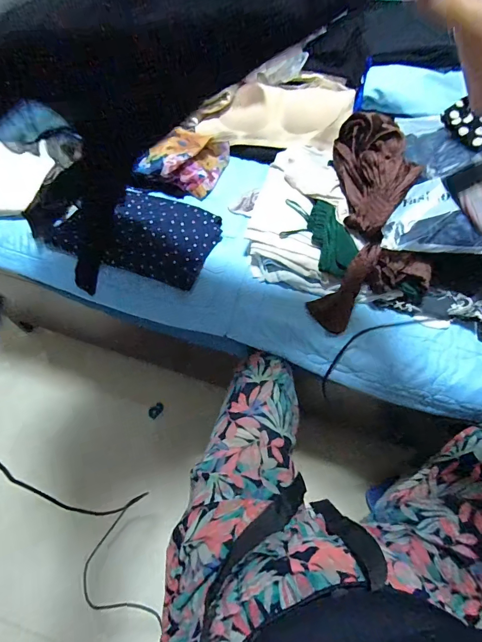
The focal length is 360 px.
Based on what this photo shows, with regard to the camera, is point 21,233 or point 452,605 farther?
point 21,233

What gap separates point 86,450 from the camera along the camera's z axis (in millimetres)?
1113

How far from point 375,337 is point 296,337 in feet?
0.43

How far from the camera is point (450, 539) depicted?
0.48 m

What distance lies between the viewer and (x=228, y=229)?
0.71 m

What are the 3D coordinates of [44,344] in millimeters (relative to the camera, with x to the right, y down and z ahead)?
(-608, 72, 1116)

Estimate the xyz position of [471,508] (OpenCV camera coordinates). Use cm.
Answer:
(31.7, 25.8, 49.7)

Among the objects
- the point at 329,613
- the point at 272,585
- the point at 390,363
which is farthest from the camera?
the point at 390,363

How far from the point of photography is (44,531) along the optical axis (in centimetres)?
91.8

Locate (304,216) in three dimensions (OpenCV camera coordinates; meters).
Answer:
(0.116, -0.193, 0.664)

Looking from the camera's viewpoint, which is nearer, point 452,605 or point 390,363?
point 452,605

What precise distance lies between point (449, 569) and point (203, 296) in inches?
20.81

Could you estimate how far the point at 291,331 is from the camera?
2.078 ft

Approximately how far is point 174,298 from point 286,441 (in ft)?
1.02

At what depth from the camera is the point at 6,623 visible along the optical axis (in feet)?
2.69

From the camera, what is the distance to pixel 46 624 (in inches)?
33.25

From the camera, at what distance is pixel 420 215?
1.834 feet

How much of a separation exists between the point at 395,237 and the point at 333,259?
0.10 m

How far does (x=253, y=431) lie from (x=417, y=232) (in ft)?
1.28

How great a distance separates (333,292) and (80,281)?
459mm

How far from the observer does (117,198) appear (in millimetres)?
672

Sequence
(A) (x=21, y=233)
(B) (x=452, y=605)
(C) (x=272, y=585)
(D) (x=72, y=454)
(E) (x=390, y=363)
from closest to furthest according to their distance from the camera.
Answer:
1. (C) (x=272, y=585)
2. (B) (x=452, y=605)
3. (E) (x=390, y=363)
4. (A) (x=21, y=233)
5. (D) (x=72, y=454)

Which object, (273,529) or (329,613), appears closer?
(329,613)
